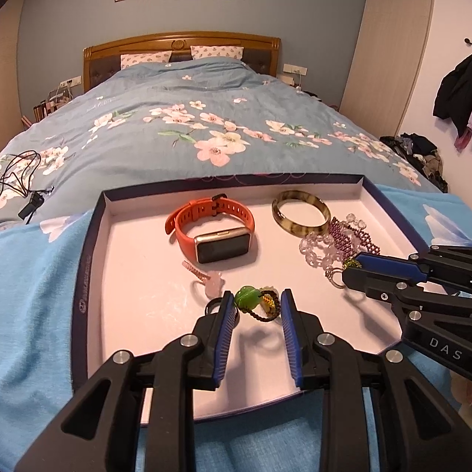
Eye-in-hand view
the green bead charm @ (247,298) physical width ... 0.5 inches
the orange-strapped smartwatch depth (from camera) ... 6.6 inches
